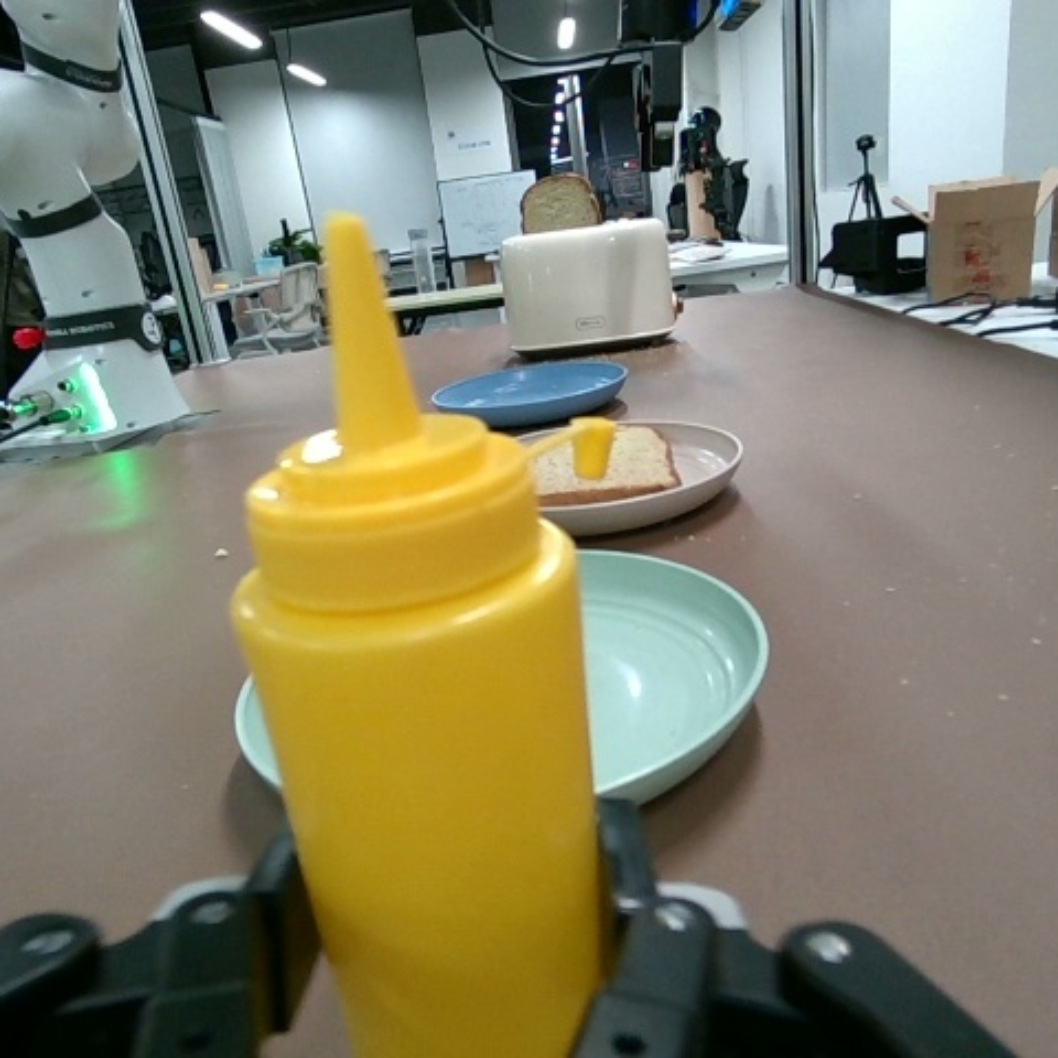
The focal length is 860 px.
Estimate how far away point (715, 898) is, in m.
0.155
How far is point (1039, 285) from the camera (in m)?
1.282
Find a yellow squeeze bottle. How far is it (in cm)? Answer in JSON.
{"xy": [406, 611], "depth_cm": 9.4}
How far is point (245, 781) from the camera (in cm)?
31.3
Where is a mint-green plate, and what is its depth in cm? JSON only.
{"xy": [677, 644], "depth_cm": 35.0}
